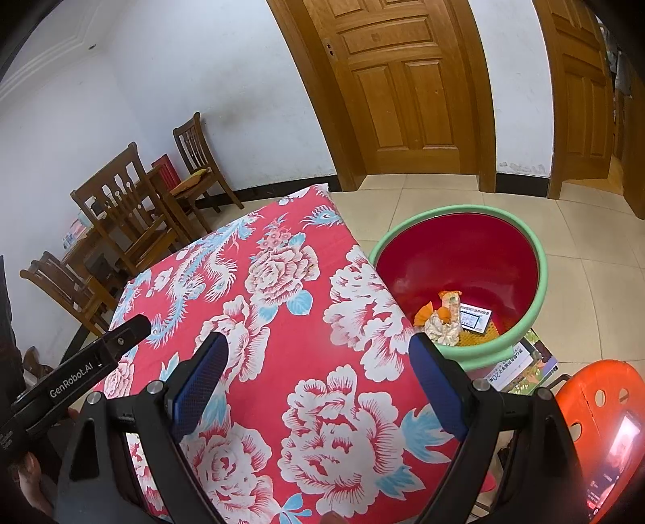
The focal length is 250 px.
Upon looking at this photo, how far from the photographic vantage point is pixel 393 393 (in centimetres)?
18.1

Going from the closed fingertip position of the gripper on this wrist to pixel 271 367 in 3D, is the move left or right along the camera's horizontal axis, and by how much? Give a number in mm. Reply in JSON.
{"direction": "left", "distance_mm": 52}

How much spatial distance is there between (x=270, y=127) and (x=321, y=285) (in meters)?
1.527

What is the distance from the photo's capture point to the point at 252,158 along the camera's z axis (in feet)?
5.566

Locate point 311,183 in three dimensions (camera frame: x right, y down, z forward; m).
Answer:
(-0.064, -0.589, 1.671)

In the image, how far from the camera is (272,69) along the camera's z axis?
43.36 inches

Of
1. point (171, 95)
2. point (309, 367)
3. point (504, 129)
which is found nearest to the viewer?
point (309, 367)

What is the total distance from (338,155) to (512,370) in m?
1.416

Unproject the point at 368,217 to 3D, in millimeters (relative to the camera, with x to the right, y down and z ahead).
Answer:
(262, -275, 1324)

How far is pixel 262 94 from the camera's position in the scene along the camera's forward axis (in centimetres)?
125.7

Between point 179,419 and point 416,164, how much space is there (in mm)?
1688

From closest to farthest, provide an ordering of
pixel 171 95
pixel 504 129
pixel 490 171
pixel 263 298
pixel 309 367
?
1. pixel 309 367
2. pixel 263 298
3. pixel 504 129
4. pixel 490 171
5. pixel 171 95

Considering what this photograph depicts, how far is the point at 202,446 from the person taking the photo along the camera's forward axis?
186 millimetres

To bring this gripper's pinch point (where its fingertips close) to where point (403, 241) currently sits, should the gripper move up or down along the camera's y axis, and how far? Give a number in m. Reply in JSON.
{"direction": "up", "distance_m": 0.077}

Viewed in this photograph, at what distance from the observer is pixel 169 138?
5.881ft

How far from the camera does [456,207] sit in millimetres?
340

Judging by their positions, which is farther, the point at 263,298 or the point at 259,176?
the point at 259,176

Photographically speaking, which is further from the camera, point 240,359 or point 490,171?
point 490,171

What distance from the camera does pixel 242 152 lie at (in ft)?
5.520

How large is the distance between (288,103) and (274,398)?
60.87 inches

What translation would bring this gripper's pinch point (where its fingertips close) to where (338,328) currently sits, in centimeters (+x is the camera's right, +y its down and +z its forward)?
(1.8, 2.6, 11.7)

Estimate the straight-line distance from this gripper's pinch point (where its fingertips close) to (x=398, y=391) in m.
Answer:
0.106

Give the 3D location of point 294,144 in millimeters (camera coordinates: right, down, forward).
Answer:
(-168, -804, 1485)

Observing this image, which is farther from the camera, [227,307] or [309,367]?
[227,307]

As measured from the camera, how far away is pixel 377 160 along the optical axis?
1.538 metres

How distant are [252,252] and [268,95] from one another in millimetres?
1371

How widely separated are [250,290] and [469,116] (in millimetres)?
1476
